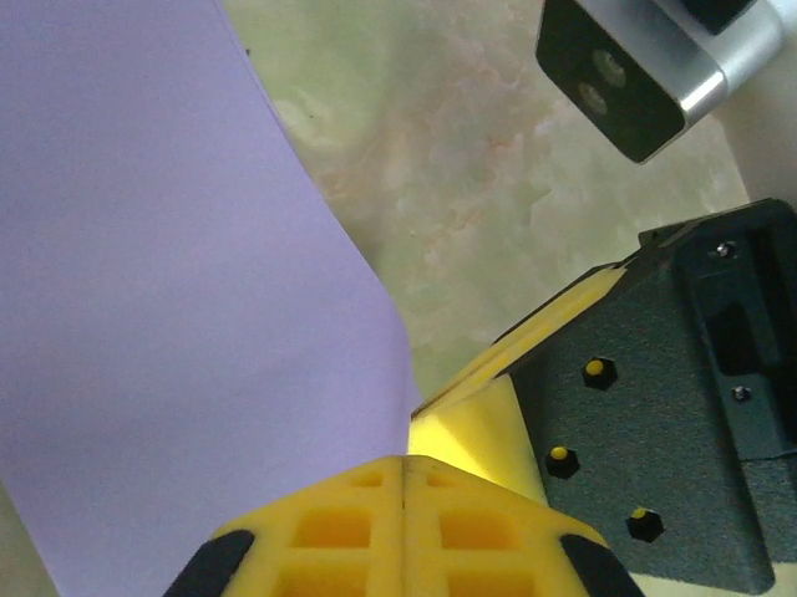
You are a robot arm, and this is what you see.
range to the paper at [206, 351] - 5.0 inches
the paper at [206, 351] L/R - left
